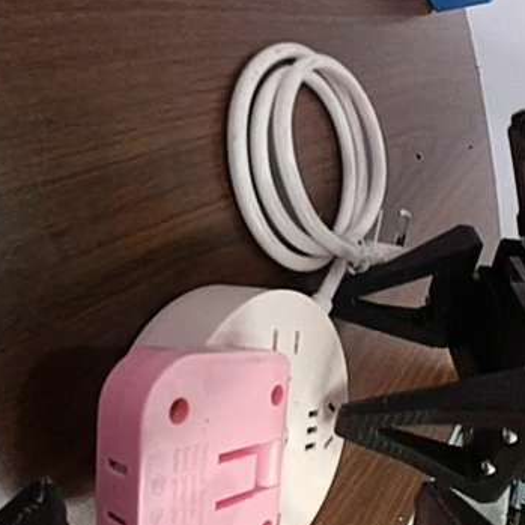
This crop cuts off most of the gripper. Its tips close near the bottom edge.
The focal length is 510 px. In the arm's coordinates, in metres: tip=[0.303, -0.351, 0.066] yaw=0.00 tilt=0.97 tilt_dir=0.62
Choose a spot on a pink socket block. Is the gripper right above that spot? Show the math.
Pink socket block: at (193, 430)
Where the gripper would land: (180, 490)
Error right in the image ≈ 0.004 m
Error up in the image ≈ 0.013 m
Image right, in the arm's axes = (cos(yaw), sin(yaw)) = (cos(0.00), sin(0.00)) = (1.000, 0.000)
Image up, in the arm's axes = (-sin(yaw), cos(yaw)) = (0.000, 1.000)
Move = error right × image right + error up × image up = 0.004 × (1.000, 0.000) + 0.013 × (0.000, 1.000) = (0.004, 0.013) m
New position = tip + move = (0.303, -0.351) + (0.004, 0.013) = (0.307, -0.338) m
Distance to move = √(0.004² + 0.013²) = 0.014 m
Lined up (within 0.02 m)? 0.014 < 0.02, so yes
